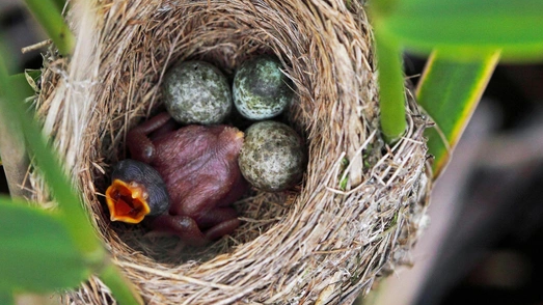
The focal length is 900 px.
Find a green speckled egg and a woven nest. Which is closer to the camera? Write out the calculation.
Green speckled egg: at (272, 157), depth: about 20.8 cm
Woven nest: at (278, 230), depth: about 18.7 cm
Comparison: 18.7 < 20.8
Closer: woven nest
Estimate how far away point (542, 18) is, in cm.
10.7
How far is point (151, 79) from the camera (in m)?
0.216
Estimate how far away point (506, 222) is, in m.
0.275
